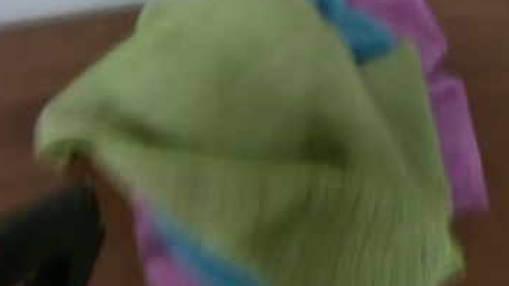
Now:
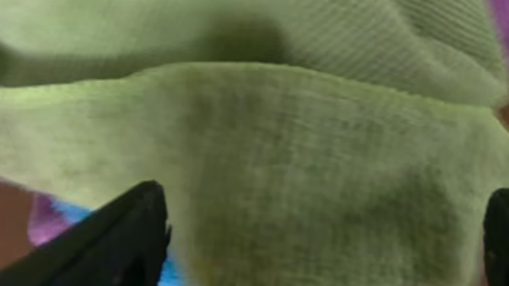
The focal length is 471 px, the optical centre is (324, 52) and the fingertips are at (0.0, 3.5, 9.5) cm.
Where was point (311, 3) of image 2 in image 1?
[360, 142]
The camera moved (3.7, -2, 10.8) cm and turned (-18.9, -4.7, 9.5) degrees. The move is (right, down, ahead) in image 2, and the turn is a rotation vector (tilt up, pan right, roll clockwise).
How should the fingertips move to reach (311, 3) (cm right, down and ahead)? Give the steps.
In image 1: (360, 142)
Lens distortion: small
Corrected for the turn = (360, 142) rotated by (18.9, 4.7, -9.5) degrees = (401, -25)
Parallax in x = 401 - 311 = 90 px
Pixels from centre = 401 - 324 = 77 px
Depth = (focal length * move right - pixels from centre * move ahead) / parallax = (471 * 3.7 - 77 * 10.8) / 90 = (1742.7 - 831.6) / 90 = 911.1 / 90 = 10.1 cm
Right of the camera = (x - centre x) * depth / focal length = (311 - 324) * 10.1 / 471 = -0.3 cm
Down from the camera = (y - centre y) * depth / focal length = (3 - 52) * 10.1 / 471 = -1.1 cm
From the fingertips = (right, down, depth) - fingertips = (-0.3, -1.1, 10.1) - (0.0, 3.5, 9.5) = (-0.3, -4.6, 0.6) cm
Between the fingers? no
